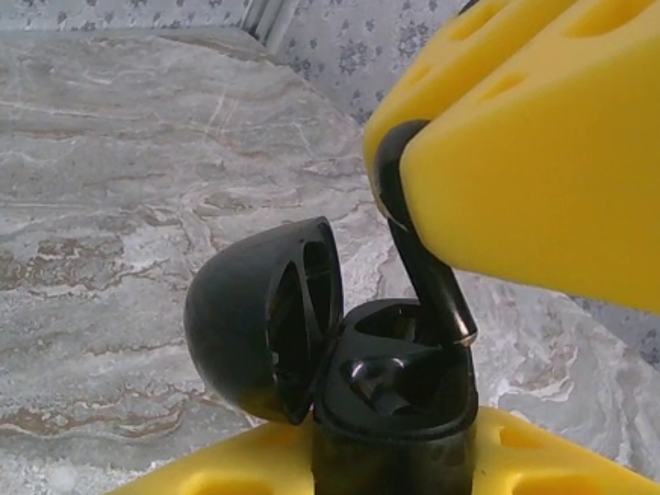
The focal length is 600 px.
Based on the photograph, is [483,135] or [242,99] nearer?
[483,135]

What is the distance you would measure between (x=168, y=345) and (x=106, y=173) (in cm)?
15.2

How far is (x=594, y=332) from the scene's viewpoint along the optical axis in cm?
59.2

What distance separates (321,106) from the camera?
2.224 feet

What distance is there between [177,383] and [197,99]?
12.37 inches

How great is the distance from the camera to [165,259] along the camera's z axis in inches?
15.86

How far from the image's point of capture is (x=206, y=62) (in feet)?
2.06

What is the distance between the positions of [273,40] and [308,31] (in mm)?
53

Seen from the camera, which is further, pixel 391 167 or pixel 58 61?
pixel 58 61

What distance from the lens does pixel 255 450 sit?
0.244 feet

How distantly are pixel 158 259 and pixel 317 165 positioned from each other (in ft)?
0.73

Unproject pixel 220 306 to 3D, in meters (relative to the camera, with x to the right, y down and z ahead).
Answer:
(-0.012, 0.007, 0.070)

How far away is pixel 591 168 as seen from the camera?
54 millimetres

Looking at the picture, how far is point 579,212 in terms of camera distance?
0.187 feet

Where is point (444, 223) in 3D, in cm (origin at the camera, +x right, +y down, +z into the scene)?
(1.3, -0.3, 6.7)

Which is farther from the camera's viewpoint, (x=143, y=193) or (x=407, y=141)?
(x=143, y=193)

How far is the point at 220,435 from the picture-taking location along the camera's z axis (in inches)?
12.97

